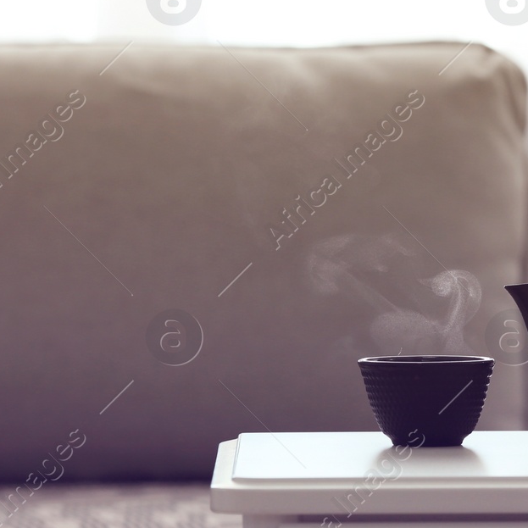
How wide is the black teacup where the fingers would close on it?
The black teacup: about 6.9cm.

